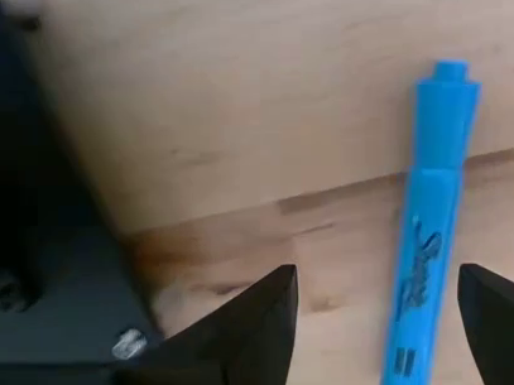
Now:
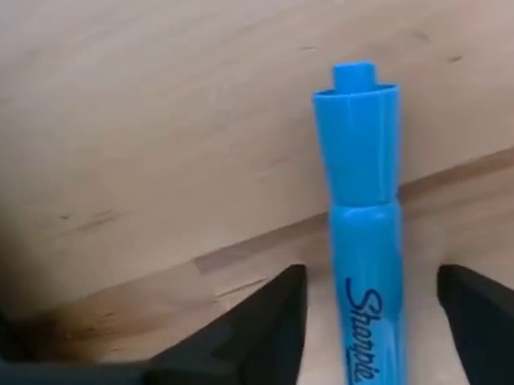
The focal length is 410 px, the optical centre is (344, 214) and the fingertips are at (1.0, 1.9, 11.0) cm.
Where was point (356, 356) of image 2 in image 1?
[412, 286]
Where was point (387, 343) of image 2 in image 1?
[438, 275]
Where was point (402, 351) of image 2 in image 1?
[444, 287]
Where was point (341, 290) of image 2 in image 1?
[410, 233]
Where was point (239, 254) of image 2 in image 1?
[317, 201]
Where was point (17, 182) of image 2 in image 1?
[141, 117]
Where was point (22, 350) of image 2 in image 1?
[128, 260]
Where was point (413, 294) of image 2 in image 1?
[458, 245]
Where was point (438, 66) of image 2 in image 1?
[505, 73]
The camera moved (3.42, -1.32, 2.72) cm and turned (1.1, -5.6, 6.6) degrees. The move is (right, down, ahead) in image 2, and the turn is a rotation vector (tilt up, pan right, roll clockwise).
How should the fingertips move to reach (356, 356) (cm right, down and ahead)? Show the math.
Same point in image 1: (412, 286)
Lens distortion: small
Without the rotation = (412, 286) rotated by (-1.1, 5.6, -6.6) degrees = (463, 285)
Shift in x = 463 − 356 = 107 px
Pixels from centre = 463 − 344 = 119 px
Depth = (focal length × move right − pixels from centre × move ahead) ÷ shift = (410 × 3.42 − 119 × 2.72) ÷ 107 = (1402.2 − 323.68) ÷ 107 = 1078.52 ÷ 107 = 10.1 cm
Right of the camera = (x − centre x) × depth ÷ focal length = (356 − 344) × 10.1 ÷ 410 = 0.3 cm
Down from the camera = (y − centre y) × depth ÷ focal length = (356 − 214) × 10.1 ÷ 410 = 3.5 cm
Offset = (right, down, depth) − fingertips = (0.3, 3.5, 10.1) − (1.0, 1.9, 11.0) = (-0.7, 1.6, -0.9) cm
Between the fingers? maybe
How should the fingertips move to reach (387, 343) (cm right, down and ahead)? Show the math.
Same point in image 1: (438, 275)
Lens distortion: small
Without the rotation = (438, 275) rotated by (-1.1, 5.6, -6.6) degrees = (489, 271)
Shift in x = 489 − 387 = 102 px
Pixels from centre = 489 − 344 = 145 px
Depth = (focal length × move right − pixels from centre × move ahead) ÷ shift = (410 × 3.42 − 145 × 2.72) ÷ 102 = (1402.2 − 394.4) ÷ 102 = 1007.8 ÷ 102 = 9.9 cm
Right of the camera = (x − centre x) × depth ÷ focal length = (387 − 344) × 9.9 ÷ 410 = 1.0 cm
Down from the camera = (y − centre y) × depth ÷ focal length = (343 − 214) × 9.9 ÷ 410 = 3.1 cm
Offset = (right, down, depth) − fingertips = (1.0, 3.1, 9.9) − (1.0, 1.9, 11.0) = (0.0, 1.2, -1.1) cm
Between the fingers? yes
